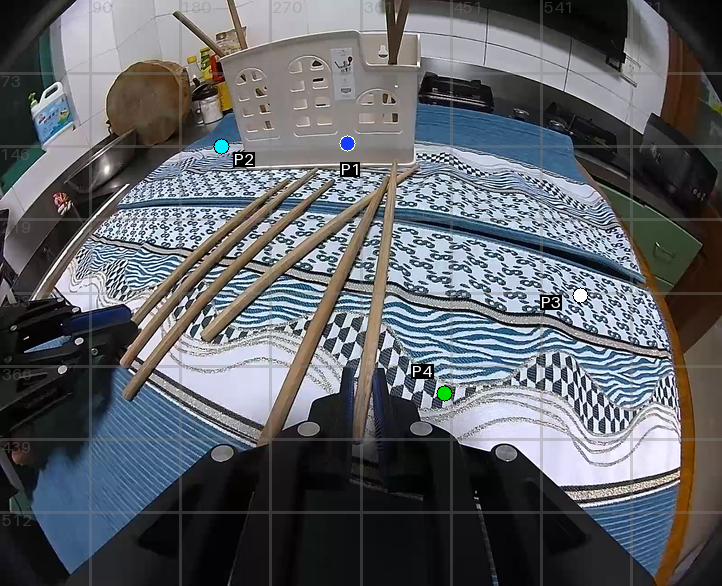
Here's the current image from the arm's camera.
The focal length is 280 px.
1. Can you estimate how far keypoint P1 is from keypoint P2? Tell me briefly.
Estimated: 0.259 metres.
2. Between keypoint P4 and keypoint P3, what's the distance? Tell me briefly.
approx 0.128 metres
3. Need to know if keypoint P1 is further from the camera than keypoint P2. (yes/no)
no
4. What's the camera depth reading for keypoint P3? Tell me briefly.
Somewhere near 0.151 metres.
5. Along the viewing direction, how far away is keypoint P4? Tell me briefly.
About 0.125 metres.
